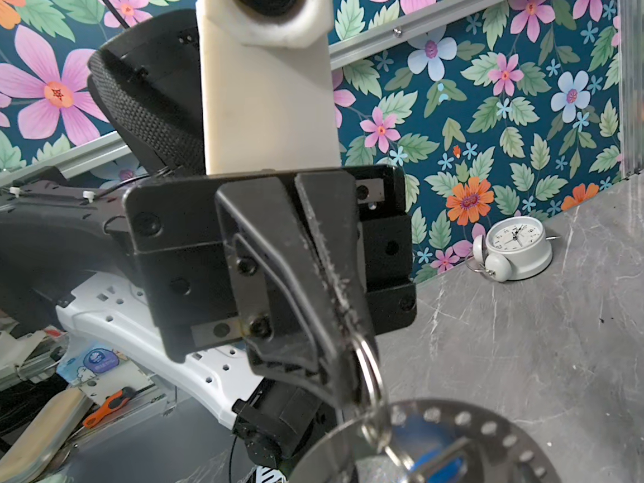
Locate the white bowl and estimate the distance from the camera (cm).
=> not visible
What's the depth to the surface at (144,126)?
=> approx. 21.1cm
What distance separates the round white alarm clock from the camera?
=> approx. 56.8cm
